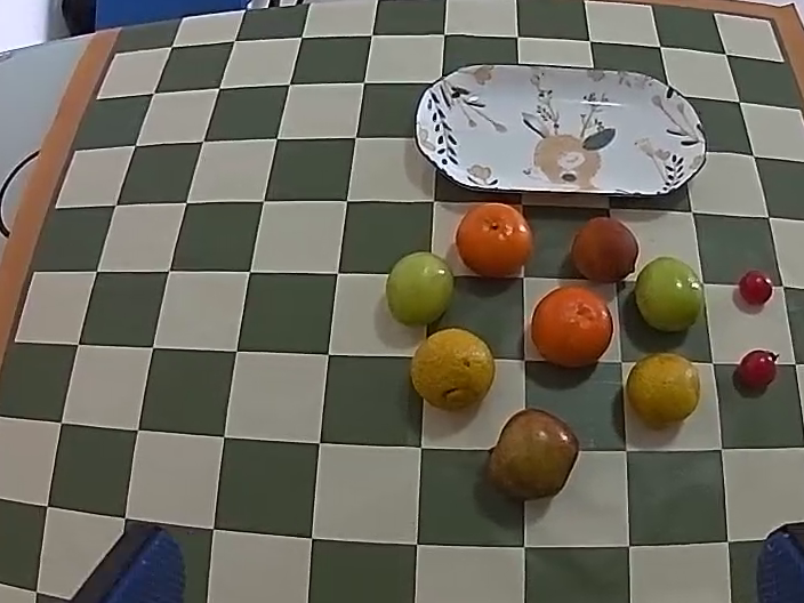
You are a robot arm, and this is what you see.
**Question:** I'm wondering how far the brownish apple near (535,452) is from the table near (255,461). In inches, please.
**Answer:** About 9 in.

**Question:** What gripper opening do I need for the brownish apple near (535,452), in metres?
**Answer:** About 0.06 m.

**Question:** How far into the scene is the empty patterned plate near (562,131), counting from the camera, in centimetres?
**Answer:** About 66 cm.

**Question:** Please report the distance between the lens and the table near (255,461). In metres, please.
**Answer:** About 0.53 m.

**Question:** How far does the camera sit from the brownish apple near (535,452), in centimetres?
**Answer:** About 48 cm.

